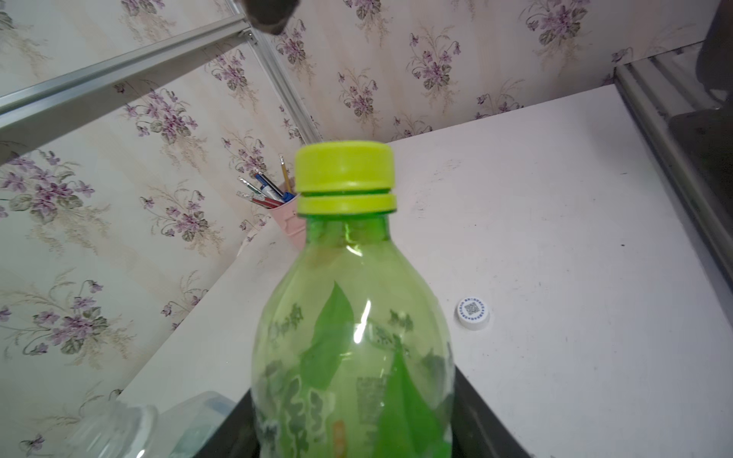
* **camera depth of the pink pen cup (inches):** 15.8
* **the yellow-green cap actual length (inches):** 1.1
